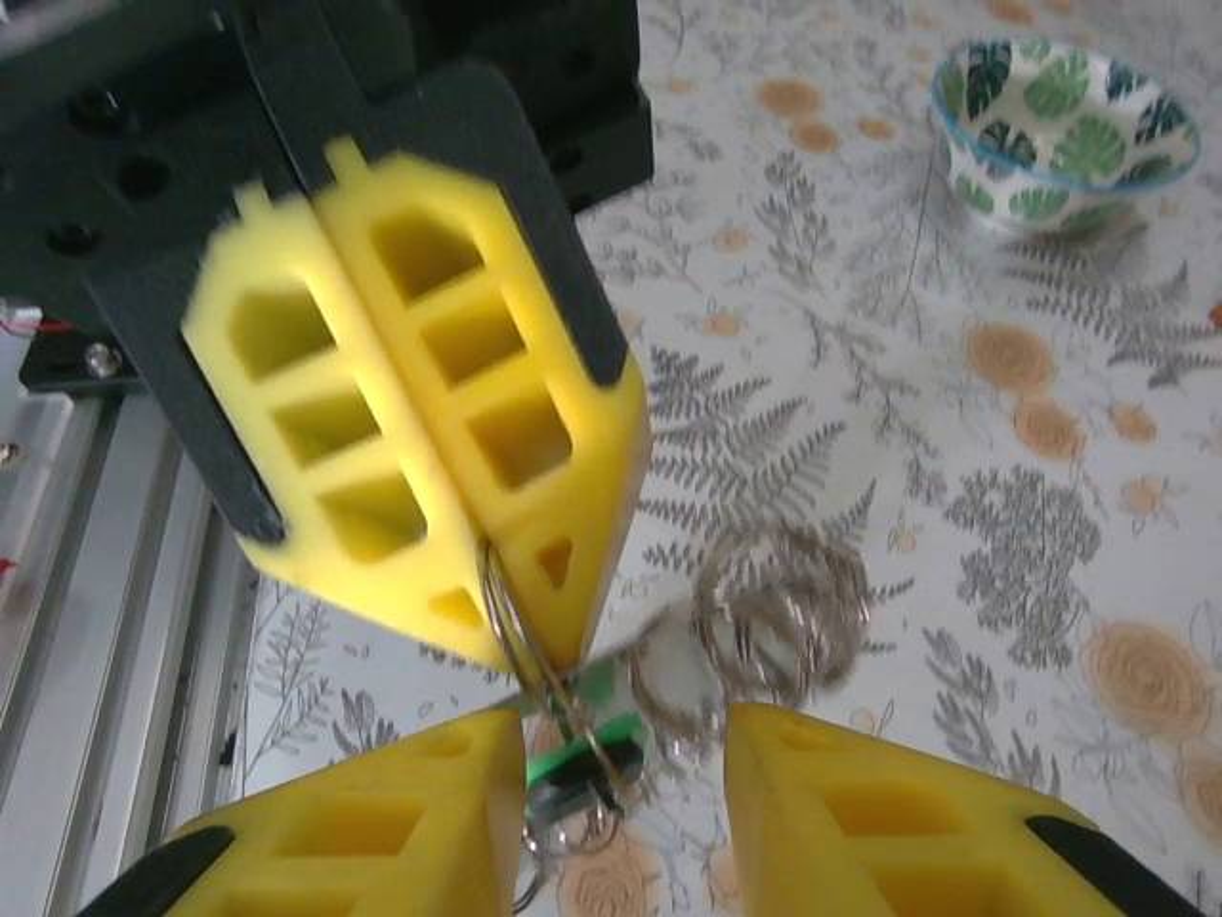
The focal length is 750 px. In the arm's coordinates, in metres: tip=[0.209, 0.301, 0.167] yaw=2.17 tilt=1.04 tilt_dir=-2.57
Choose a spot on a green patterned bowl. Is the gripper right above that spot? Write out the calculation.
Green patterned bowl: at (1058, 132)
Where the gripper would land: (596, 870)
Error right in the image ≈ 0.247 m
Error up in the image ≈ 0.344 m
Image right, in the arm's axes = (cos(yaw), sin(yaw)) = (cos(2.17), sin(2.17)) = (-0.564, 0.826)
Image up, in the arm's axes = (-sin(yaw), cos(yaw)) = (-0.826, -0.564)
Move = error right · image right + error up · image up = 0.247 · (-0.564, 0.826) + 0.344 · (-0.826, -0.564) = (-0.423, 0.010) m
Goal = tip + move = (0.209, 0.301) + (-0.423, 0.010) = (-0.214, 0.311) m
Distance to move = √((-0.423)² + 0.010²) = 0.423 m
Lined up (within 0.02 m)? 0.423 ≥ 0.02, so no
